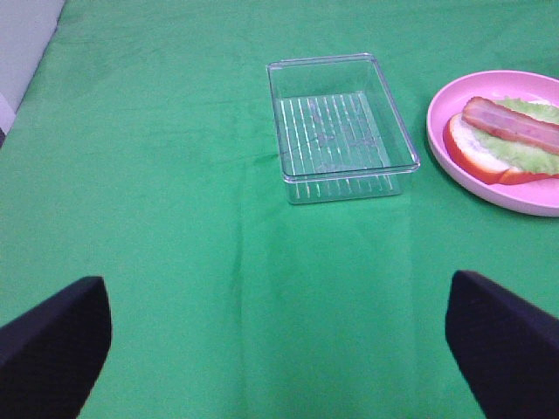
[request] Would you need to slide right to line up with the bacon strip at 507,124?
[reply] yep
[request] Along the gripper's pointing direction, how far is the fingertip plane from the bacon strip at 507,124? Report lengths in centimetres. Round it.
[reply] In the pointing direction, the distance still to close between the jaws and the bacon strip at 507,124 is 36 centimetres.
